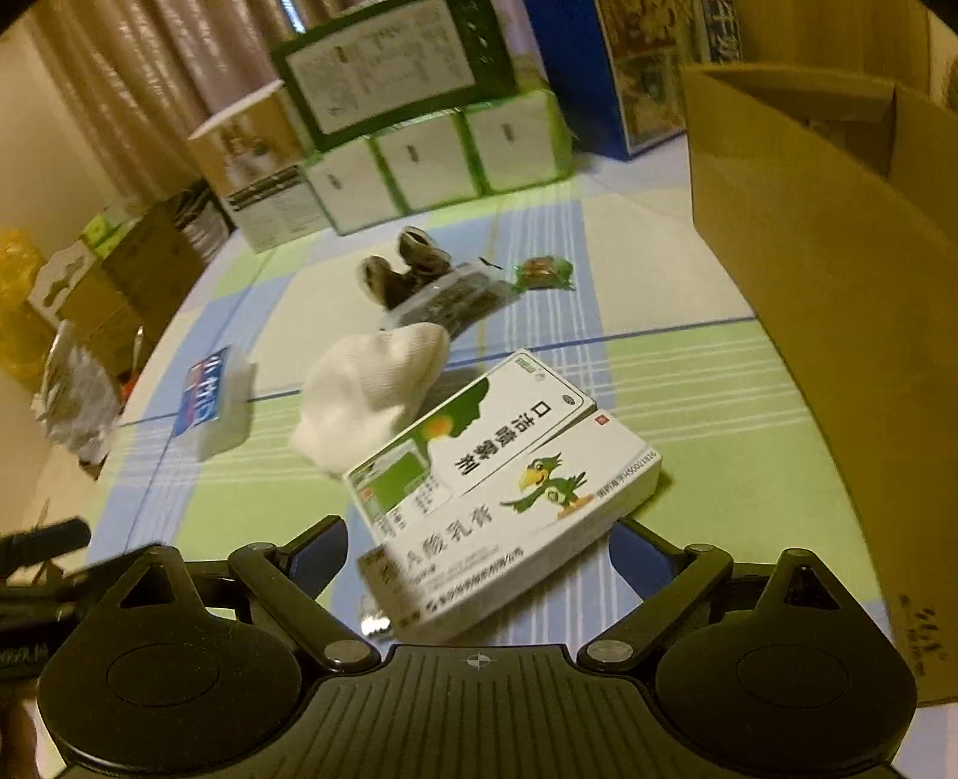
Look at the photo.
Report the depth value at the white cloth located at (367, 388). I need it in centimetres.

I'd say 23.0 centimetres.

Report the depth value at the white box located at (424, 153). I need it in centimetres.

I'd say 36.5 centimetres.

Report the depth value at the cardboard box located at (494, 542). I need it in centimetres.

I'd say 16.1 centimetres.

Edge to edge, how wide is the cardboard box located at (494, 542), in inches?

Around 1.8 inches across.

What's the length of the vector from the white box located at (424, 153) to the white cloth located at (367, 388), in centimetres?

Close to 26.7 centimetres.

